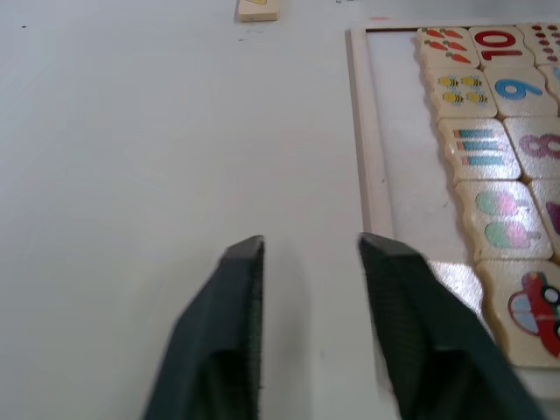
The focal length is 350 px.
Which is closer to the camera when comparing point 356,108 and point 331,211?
point 331,211

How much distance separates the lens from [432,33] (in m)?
0.197

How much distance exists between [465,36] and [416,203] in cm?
11.9

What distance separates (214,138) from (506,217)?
132 mm

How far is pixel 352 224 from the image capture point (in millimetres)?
142

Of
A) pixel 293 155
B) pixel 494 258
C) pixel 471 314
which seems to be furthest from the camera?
pixel 293 155

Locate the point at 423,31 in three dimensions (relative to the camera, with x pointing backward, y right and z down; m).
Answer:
(-0.200, 0.084, -0.104)

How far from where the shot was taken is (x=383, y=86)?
0.595 ft

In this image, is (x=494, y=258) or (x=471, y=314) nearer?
(x=471, y=314)

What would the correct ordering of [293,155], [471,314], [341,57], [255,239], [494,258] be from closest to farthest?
[471,314] → [255,239] → [494,258] → [293,155] → [341,57]

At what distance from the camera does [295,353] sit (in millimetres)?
118

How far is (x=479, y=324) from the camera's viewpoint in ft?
0.203

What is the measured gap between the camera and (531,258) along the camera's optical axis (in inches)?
5.00

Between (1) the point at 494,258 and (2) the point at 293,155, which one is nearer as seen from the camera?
(1) the point at 494,258

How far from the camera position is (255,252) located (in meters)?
0.086

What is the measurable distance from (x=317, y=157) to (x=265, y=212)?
37 millimetres

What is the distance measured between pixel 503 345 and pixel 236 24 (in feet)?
0.718

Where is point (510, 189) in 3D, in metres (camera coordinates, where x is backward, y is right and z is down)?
(-0.142, 0.096, -0.008)

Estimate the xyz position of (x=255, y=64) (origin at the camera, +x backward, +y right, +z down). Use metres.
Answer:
(-0.198, -0.014, -0.083)

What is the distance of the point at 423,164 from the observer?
0.505ft

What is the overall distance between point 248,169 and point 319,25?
118mm

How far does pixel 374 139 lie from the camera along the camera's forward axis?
16.4cm

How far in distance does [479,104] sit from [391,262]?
5.18 inches
